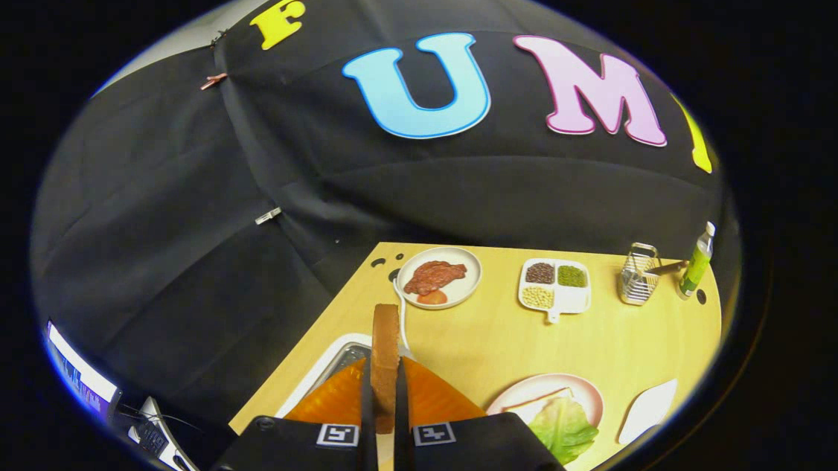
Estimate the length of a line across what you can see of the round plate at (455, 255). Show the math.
Real size ≈ 21.4 cm
Opposite edges: (396, 284), (482, 272)
Size in pixels = √((482 - 396)² + (284 - 272)²) = 87 px
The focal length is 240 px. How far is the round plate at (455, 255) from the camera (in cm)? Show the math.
Depth = focal length · real size / size in pixels = 240 · 21.4 / 87 = 59.0 cm
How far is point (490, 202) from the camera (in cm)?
58.9
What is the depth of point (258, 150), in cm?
69.8
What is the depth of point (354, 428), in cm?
6.6
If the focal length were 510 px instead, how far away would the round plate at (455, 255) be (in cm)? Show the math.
Depth = focal length · real size / size in pixels = 510 · 21.4 / 87 = 125.4 cm
